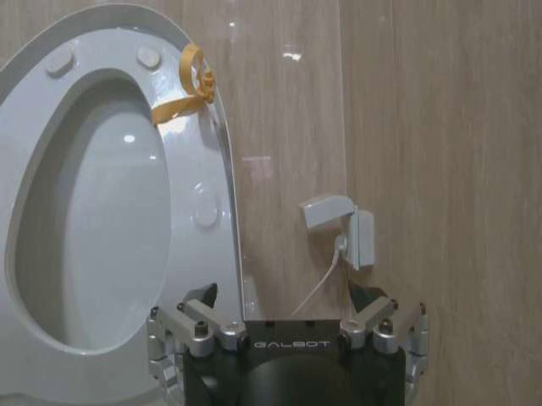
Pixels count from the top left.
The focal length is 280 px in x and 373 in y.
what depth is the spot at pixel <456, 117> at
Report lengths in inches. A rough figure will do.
15 in
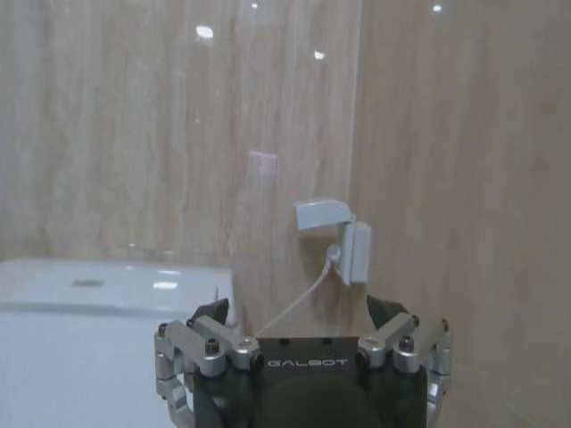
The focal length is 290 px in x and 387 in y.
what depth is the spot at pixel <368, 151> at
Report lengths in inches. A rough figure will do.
26 in
